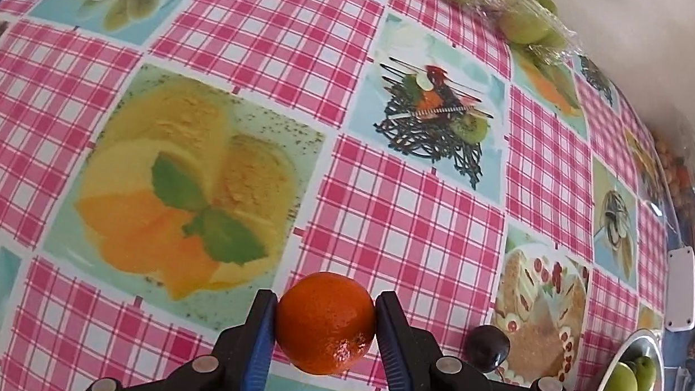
The photo places the dark cherry at column 486, row 349 at a depth of 16 centimetres.
The orange at column 323, row 316 has a depth from the camera of 10 centimetres.
The width across the orange at column 323, row 316 works out to 3 centimetres.
Measured point to point, the dark cherry at column 486, row 349 and the orange at column 323, row 316 are 11 centimetres apart.
